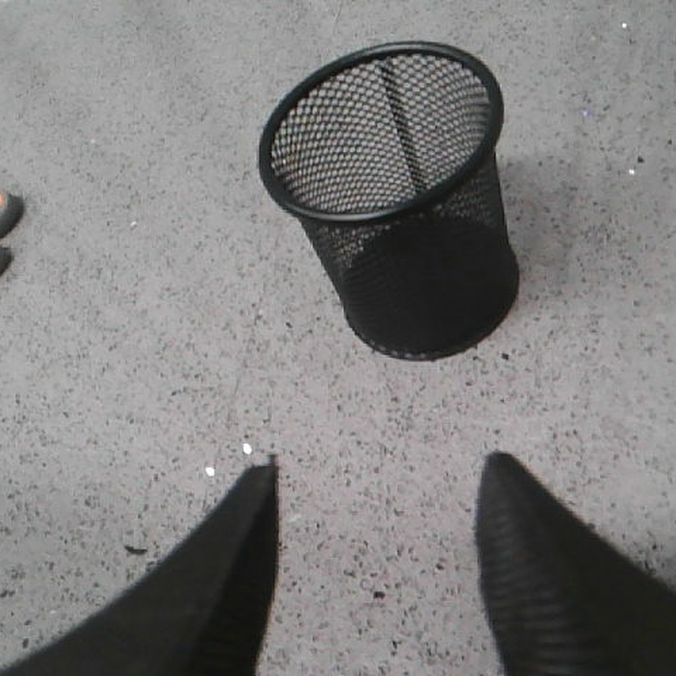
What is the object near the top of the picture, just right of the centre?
It is a round black mesh container, like a pen holder or small bin.

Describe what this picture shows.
A black mesh cup stands on a speckled grey surface in front of two dark gripper fingers, with part of a dark and orange object at the left edge.

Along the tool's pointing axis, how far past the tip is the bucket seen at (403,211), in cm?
11.8

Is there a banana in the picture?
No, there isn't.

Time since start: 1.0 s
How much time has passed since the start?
1.0 s has passed since the start.

